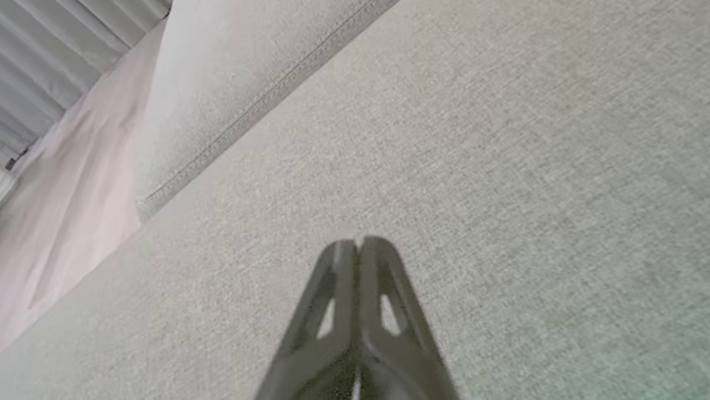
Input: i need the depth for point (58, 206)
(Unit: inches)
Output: 91.0
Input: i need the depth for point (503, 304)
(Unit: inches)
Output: 6.8
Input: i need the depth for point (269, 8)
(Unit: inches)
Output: 24.5
